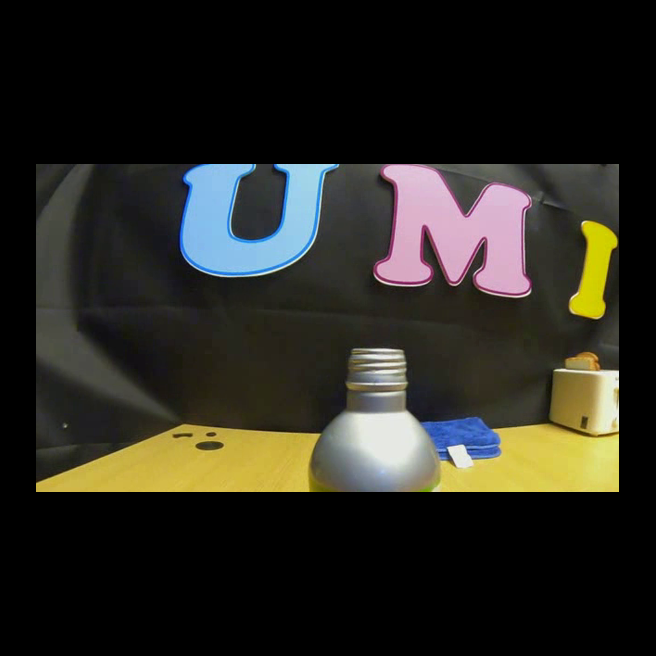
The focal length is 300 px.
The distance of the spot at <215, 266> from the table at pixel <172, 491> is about 454 millimetres.
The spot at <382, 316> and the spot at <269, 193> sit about 373 millimetres from each other.
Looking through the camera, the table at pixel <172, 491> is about 278 millimetres away.
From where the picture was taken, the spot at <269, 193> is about 553 millimetres away.
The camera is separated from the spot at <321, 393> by 542 millimetres.
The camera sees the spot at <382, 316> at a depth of 532 millimetres.
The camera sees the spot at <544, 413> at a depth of 531 millimetres.
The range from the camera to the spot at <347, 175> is 540 millimetres.
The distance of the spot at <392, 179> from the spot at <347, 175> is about 92 millimetres.
